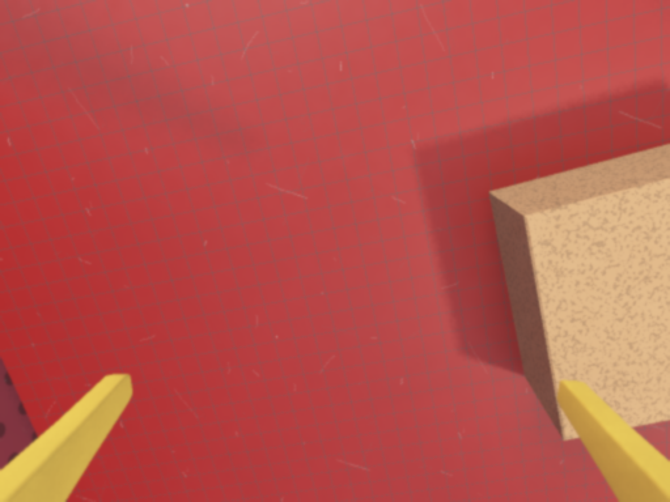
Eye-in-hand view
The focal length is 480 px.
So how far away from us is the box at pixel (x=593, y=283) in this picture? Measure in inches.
6.7 inches
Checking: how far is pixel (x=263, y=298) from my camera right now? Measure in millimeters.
229 millimeters
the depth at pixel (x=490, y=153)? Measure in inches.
8.0 inches
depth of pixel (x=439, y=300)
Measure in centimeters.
22.5 centimeters
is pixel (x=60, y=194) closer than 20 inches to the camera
Yes
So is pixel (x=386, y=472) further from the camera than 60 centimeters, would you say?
No
